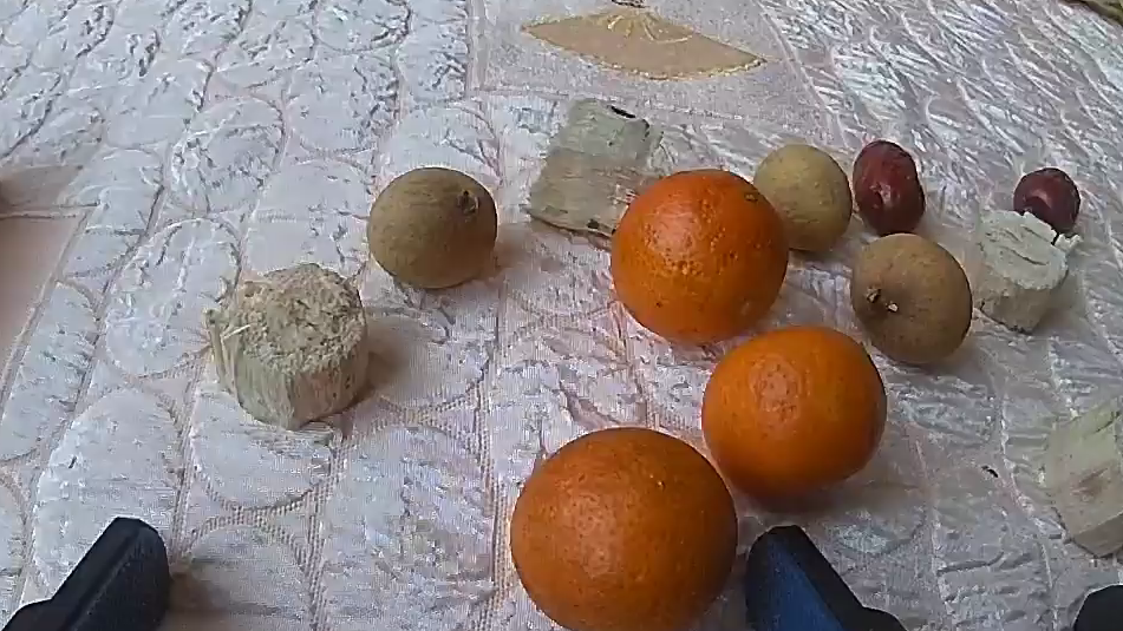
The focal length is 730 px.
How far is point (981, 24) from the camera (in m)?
0.24
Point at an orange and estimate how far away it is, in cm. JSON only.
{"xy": [698, 250], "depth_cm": 11.9}
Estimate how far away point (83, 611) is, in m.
0.08
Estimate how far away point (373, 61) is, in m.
0.20
